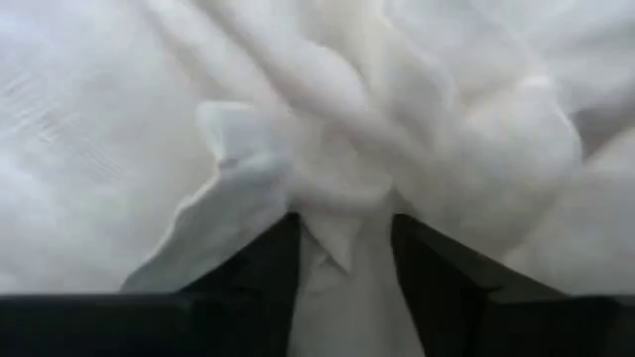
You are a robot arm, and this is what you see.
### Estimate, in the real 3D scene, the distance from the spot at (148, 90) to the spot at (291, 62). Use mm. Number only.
48

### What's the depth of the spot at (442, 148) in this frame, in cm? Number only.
10.0

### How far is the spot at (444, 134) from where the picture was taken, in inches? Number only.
3.9

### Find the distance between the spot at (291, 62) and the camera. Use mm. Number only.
102

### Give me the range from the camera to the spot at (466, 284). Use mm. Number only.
62

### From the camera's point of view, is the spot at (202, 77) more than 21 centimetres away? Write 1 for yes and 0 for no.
0

